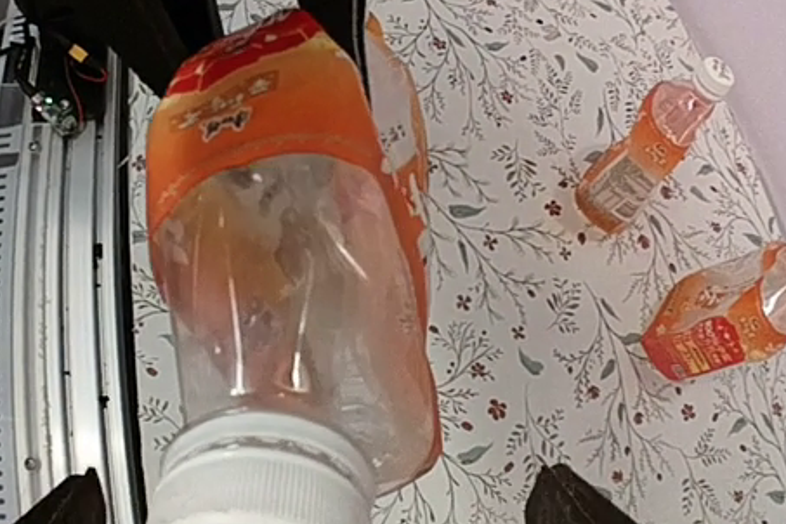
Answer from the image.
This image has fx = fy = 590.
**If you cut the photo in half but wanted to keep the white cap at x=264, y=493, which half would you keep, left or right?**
Left

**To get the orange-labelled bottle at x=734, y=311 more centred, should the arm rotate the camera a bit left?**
No

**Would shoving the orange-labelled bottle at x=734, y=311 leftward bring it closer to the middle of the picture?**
Yes

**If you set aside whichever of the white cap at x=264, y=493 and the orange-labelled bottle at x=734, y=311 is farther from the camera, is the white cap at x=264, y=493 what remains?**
Yes

